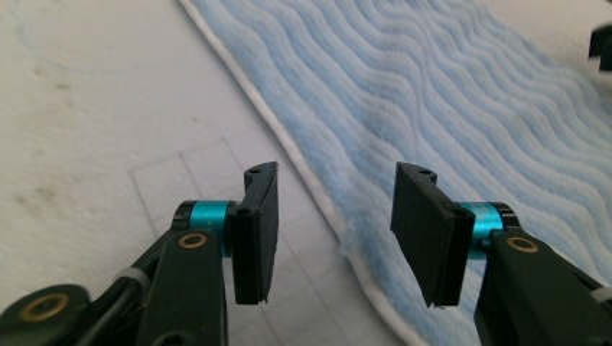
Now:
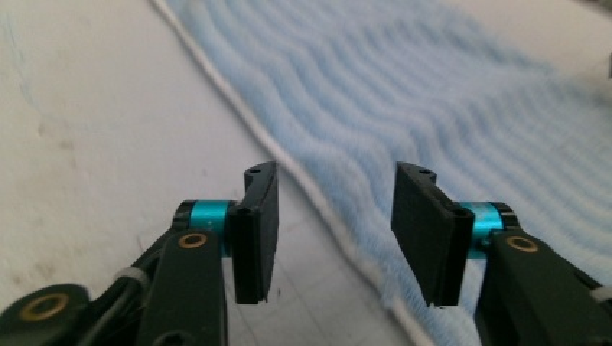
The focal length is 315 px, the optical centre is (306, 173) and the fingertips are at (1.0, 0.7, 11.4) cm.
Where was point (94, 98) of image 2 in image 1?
[89, 45]
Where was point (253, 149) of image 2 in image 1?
[242, 102]
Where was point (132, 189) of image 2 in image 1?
[126, 129]
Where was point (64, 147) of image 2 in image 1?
[60, 88]
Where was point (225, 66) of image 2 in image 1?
[217, 22]
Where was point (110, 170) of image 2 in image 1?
[105, 111]
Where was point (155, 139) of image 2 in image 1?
[148, 85]
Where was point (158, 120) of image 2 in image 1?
[151, 68]
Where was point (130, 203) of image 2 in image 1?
[124, 142]
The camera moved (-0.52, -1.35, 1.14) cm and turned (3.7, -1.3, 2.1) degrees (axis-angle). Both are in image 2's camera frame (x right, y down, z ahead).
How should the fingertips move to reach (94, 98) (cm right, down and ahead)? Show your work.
In image 1: (89, 45)
Lens distortion: small
Corrected for the turn = (89, 45) rotated by (-3.7, 1.3, -2.1) degrees = (100, 77)
Disparity in y = 77 - 98 = -21 px
Pixels from centre = 77 - 173 = -96 px
Depth = (focal length * move down - pixels from centre * move ahead) / disparity = (315 * (-1.35) - (-96) * 1.14) / (-21) = (-425.25 - (-109.44)) / (-21) = -315.81 / (-21) = 15.0 cm
Right of the camera = (x - centre x) * depth / focal length = (94 - 306) * 15.0 / 315 = -10.1 cm
Down from the camera = (y - centre y) * depth / focal length = (98 - 173) * 15.0 / 315 = -3.6 cm
From the fingertips = (right, down, depth) - fingertips = (-10.1, -3.6, 15.0) - (1.0, 0.7, 11.4) = (-11.1, -4.3, 3.6) cm
Is that point where the fingertips would close? no
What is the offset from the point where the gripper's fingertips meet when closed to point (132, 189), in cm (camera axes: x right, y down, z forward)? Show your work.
In image 1: (126, 129)
Lens distortion: small
Corrected for the turn = (126, 129) rotated by (-3.7, 1.3, -2.1) degrees = (135, 156)
Disparity in y = 156 - 189 = -33 px
Pixels from centre = 156 - 173 = -17 px
Depth = (focal length * move down - pixels from centre * move ahead) / disparity = (315 * (-1.35) - (-17) * 1.14) / (-33) = (-425.25 - (-19.38)) / (-33) = -405.87 / (-33) = 12.3 cm
Right of the camera = (x - centre x) * depth / focal length = (132 - 306) * 12.3 / 315 = -6.8 cm
Down from the camera = (y - centre y) * depth / focal length = (189 - 173) * 12.3 / 315 = 0.6 cm
From the fingertips = (right, down, depth) - fingertips = (-6.8, 0.6, 12.3) - (1.0, 0.7, 11.4) = (-7.8, -0.1, 0.9) cm
Is that point where the fingertips would close? no
